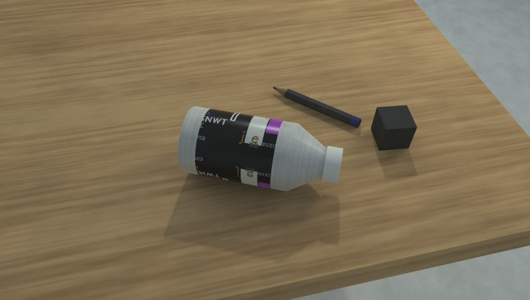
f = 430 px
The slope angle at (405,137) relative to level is 90°.
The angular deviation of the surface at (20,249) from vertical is 90°.
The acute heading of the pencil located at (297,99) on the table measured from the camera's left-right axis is 32°.
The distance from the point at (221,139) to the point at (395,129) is 16.1 centimeters.
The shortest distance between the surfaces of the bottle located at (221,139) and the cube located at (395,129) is 5.2 centimeters.
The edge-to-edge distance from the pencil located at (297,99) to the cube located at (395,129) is 1.1 centimeters.
